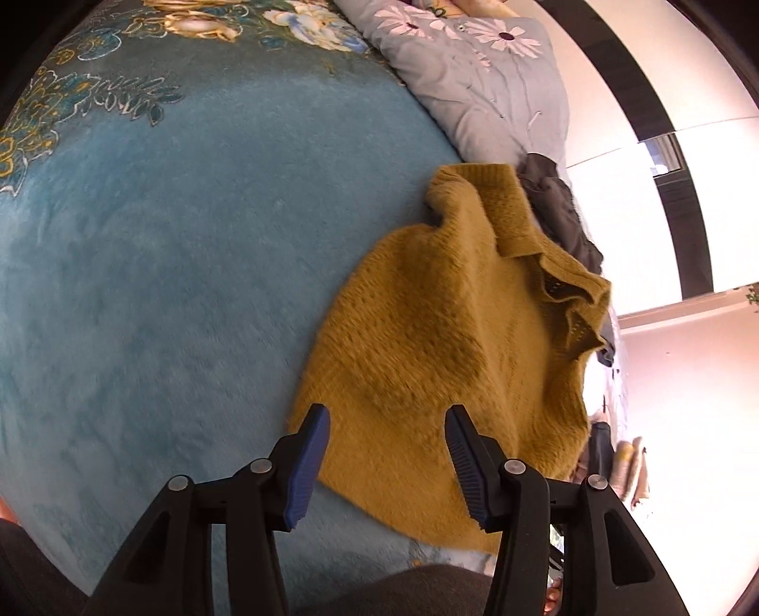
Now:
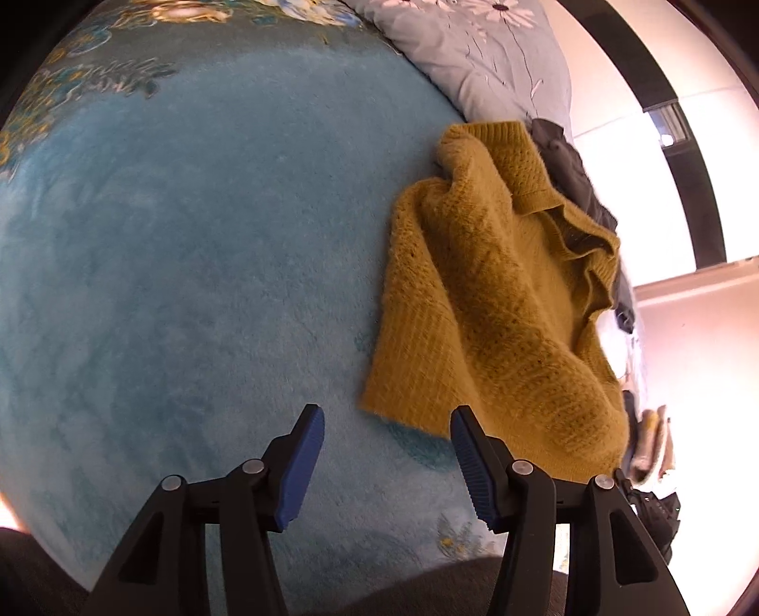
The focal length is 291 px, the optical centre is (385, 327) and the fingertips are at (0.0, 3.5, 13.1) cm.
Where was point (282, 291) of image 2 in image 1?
[275, 339]
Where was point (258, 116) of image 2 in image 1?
[259, 157]
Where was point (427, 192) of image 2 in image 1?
[413, 237]
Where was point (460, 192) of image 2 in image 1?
[443, 240]
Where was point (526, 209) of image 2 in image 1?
[508, 252]
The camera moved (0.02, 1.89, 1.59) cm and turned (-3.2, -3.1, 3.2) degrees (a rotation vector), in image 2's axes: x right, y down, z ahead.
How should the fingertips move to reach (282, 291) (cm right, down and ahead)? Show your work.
Match in image 1: (275, 339)
Lens distortion: too large to triangulate
Estimated depth ≈ 13.6 cm
Right of the camera ≈ -5.1 cm
Down from the camera ≈ -1.8 cm
From the fingertips = (right, down, depth) − fingertips = (-5.1, -1.8, 13.6) − (0.0, 3.5, 13.1) = (-5.1, -5.3, 0.5) cm
Between the fingers? no
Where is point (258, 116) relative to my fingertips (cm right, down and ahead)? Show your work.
Match in image 1: (259, 157)
Lens distortion: too large to triangulate
Estimated depth ≈ 13.9 cm
Right of the camera ≈ -8.3 cm
Down from the camera ≈ -13.8 cm
From the fingertips = (right, down, depth) − fingertips = (-8.3, -13.8, 13.9) − (0.0, 3.5, 13.1) = (-8.3, -17.3, 0.8) cm
Between the fingers? no
